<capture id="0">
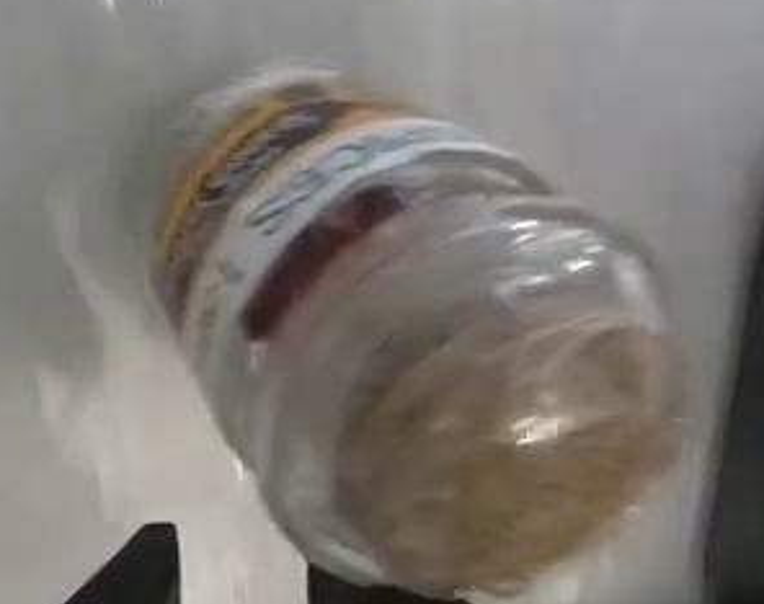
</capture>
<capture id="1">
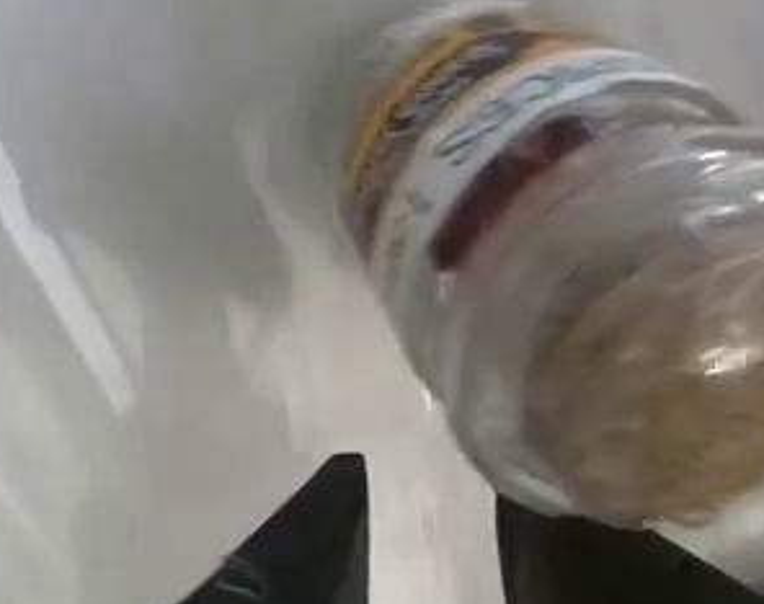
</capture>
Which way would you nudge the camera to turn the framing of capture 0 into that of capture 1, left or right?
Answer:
left
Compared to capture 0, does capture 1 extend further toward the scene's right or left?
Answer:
left
